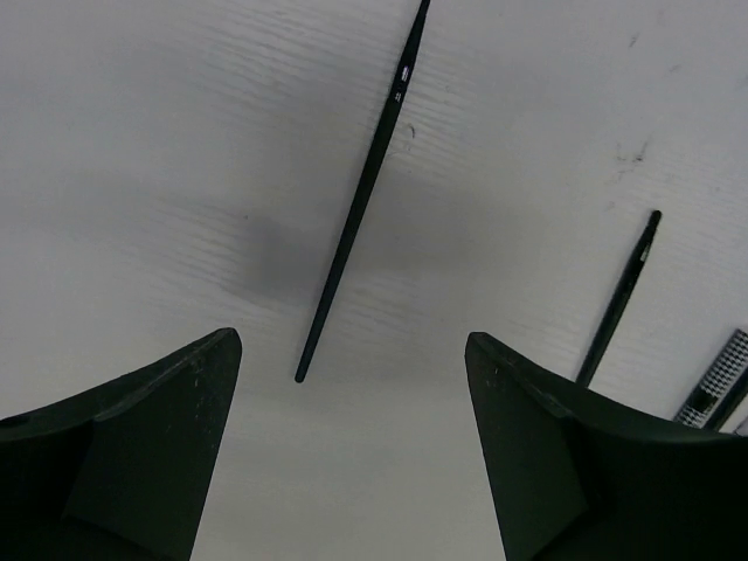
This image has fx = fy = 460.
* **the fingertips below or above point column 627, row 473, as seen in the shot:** Above
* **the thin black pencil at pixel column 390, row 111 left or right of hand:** Right
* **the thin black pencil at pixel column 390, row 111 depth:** 17.6 centimetres
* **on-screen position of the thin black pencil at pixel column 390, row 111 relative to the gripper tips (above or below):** Above
